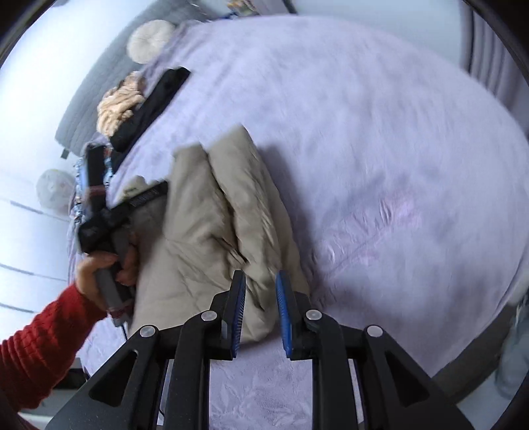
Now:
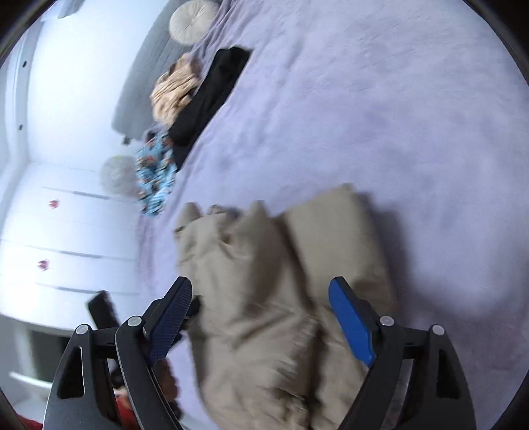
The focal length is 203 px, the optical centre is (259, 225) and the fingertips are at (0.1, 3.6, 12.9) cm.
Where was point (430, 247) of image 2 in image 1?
[300, 164]
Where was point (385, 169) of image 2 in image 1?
[269, 132]
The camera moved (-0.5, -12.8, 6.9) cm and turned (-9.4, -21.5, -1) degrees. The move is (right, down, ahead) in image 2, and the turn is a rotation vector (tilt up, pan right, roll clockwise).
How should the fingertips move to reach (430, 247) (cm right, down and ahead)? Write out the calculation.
In image 1: (300, 164)
Lens distortion: too large to triangulate
Depth ≈ 12.3 cm
Right of the camera ≈ 14.2 cm
Down from the camera ≈ 1.8 cm
From the fingertips = (right, down, depth) - fingertips = (14.2, 1.8, 12.3) - (0.1, 3.6, 12.9) = (14.1, -1.8, -0.6) cm
Between the fingers? no
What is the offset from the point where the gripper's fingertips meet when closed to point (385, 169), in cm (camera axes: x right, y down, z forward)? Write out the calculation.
In image 1: (269, 132)
Lens distortion: large, but it mostly cancels out here
Without the rotation = (269, 132) rotated by (9.4, 21.5, 1) degrees = (359, 76)
Parallax in y = 76 - 169 = -93 px
Pixels from centre = 76 - 225 = -149 px
Depth = (focal length * move down - pixels from centre * move ahead) / parallax = (203 * (-12.8) - (-149) * 6.9) / (-93) = (-2598.4 - (-1028.1)) / (-93) = -1570.3 / (-93) = 16.9 cm
Right of the camera ≈ 12.6 cm
Down from the camera ≈ -5.6 cm
From the fingertips = (right, down, depth) - fingertips = (12.6, -5.6, 16.9) - (0.1, 3.6, 12.9) = (12.5, -9.2, 4.0) cm
Between the fingers? no
